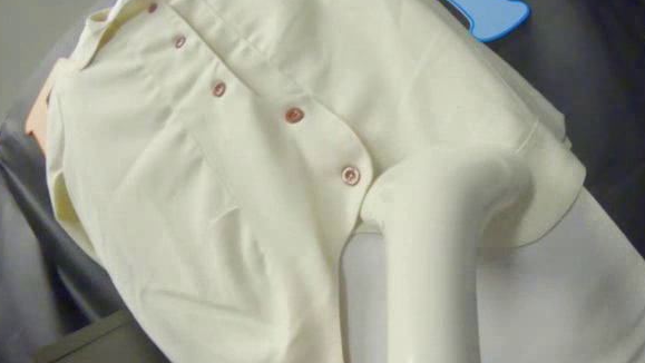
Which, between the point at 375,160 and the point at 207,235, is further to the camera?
the point at 207,235

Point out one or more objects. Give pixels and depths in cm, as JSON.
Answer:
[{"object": "cream short-sleeved shirt", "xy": [240, 144], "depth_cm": 28.9}, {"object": "garment steamer", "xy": [430, 313], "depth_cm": 11.0}, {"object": "white form", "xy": [564, 301], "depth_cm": 20.1}]

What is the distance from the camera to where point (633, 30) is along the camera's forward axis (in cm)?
47.8

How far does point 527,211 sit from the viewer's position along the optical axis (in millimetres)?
218

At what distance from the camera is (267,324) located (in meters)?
0.264

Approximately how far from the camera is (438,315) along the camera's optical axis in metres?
0.109

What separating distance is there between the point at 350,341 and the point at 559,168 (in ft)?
0.696

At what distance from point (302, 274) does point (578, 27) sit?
0.673m

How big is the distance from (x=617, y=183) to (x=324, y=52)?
57.9 cm

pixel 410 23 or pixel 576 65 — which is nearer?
pixel 410 23

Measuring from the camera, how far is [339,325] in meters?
0.249

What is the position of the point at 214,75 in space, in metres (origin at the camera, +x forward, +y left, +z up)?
(0.310, 0.103, 0.109)

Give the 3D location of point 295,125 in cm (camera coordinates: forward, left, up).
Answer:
(28.4, 2.2, 5.0)

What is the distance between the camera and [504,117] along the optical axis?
0.227 m

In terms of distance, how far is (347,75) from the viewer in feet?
0.928

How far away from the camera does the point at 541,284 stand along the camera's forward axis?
0.209 m

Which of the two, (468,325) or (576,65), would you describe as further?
(576,65)

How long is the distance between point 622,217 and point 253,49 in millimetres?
675
